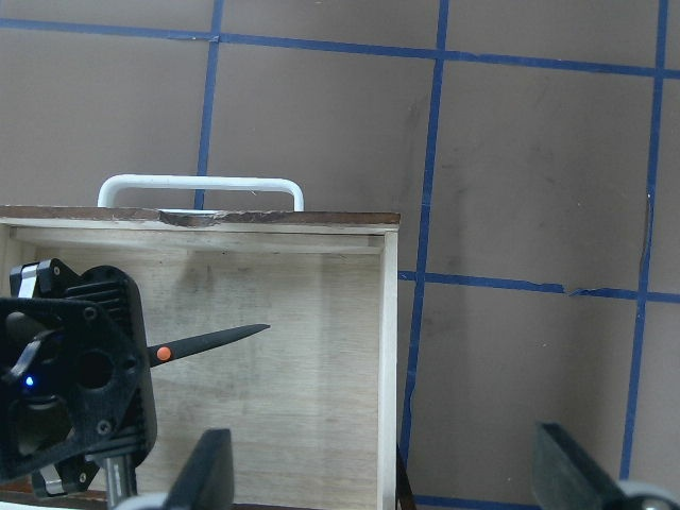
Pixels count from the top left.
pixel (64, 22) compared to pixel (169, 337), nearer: pixel (169, 337)
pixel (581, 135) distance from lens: 20.7 in
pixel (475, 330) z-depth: 20.7 in
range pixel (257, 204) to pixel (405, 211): 6.2 in
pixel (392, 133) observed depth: 20.7 in
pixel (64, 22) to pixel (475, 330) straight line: 21.8 in
